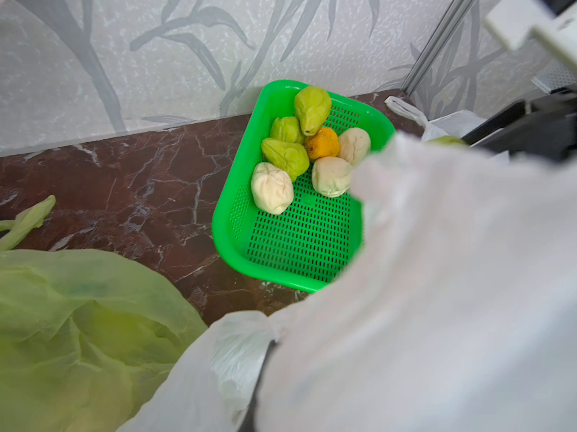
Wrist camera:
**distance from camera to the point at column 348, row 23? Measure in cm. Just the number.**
53.1

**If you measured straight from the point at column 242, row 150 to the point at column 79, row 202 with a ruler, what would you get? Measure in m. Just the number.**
0.263

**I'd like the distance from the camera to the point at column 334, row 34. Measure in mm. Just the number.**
536

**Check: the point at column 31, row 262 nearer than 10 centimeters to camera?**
no

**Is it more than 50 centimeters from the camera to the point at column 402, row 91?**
yes

